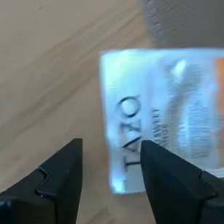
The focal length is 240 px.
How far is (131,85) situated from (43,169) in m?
0.06

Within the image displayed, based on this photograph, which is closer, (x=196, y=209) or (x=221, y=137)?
(x=196, y=209)

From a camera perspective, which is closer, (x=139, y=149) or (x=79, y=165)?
(x=79, y=165)

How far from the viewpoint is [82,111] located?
0.362 feet

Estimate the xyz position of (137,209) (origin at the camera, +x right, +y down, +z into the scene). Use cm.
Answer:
(1.2, 4.8, 11.8)

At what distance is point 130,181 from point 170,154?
3.0 cm

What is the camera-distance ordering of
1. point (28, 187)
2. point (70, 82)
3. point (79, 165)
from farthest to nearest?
point (70, 82), point (79, 165), point (28, 187)

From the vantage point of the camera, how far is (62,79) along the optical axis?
0.11 meters

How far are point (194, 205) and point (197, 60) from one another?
8.0cm

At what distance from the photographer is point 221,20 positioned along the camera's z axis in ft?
0.42

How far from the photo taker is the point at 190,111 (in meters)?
0.12

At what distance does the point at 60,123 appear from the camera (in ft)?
0.35

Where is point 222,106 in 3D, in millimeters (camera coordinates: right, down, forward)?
(55, -3, 122)

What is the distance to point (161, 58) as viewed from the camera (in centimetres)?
11.8

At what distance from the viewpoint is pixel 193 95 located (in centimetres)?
11.8

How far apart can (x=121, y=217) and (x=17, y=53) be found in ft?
0.30

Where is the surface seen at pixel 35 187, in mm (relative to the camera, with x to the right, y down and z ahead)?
(-20, 20, 61)

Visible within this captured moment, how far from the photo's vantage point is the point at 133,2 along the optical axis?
116 millimetres

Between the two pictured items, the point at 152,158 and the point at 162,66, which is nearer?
the point at 152,158

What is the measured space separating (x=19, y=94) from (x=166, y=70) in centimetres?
7.1

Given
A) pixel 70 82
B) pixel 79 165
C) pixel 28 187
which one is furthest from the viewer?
pixel 70 82

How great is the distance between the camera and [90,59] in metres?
0.11

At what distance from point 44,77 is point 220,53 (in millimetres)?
91
